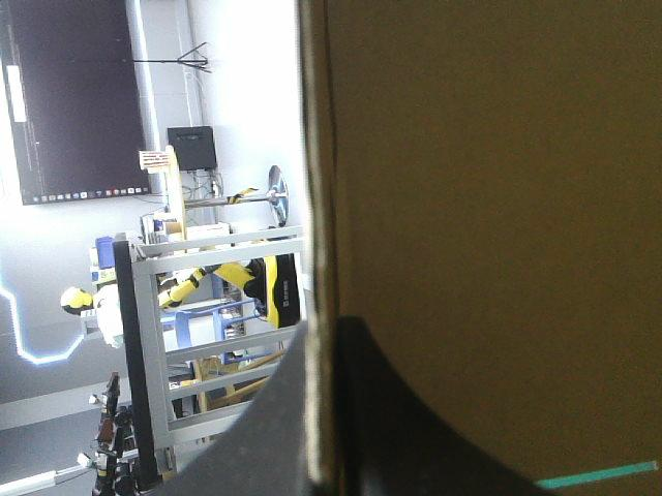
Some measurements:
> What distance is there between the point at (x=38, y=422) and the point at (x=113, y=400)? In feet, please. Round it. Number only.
11
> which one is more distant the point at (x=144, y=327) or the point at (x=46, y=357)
point at (x=46, y=357)
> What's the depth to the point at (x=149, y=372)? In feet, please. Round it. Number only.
6
